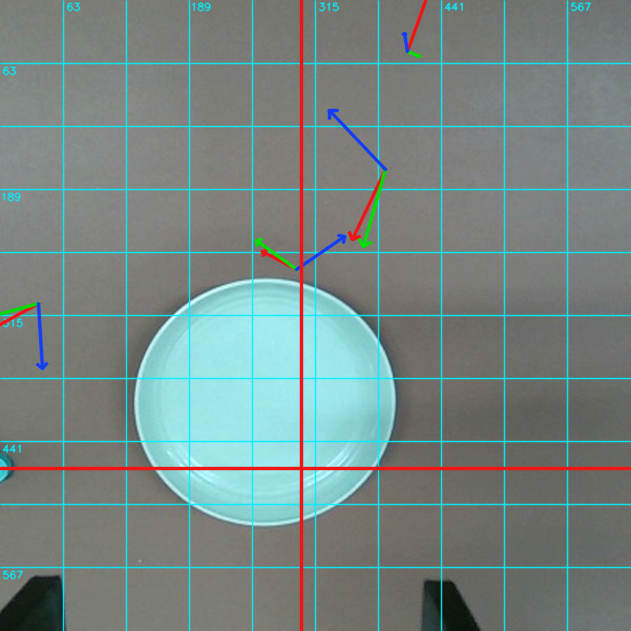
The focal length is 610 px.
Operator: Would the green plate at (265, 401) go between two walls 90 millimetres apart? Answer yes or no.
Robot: No.
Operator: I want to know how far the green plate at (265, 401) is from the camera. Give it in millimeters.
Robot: 491 millimetres.
